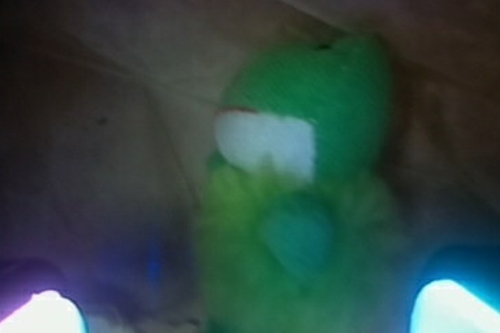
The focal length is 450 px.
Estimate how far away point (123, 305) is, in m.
0.109
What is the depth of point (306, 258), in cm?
7.6
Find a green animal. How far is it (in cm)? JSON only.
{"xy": [297, 234], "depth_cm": 7.5}
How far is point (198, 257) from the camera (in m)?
0.092
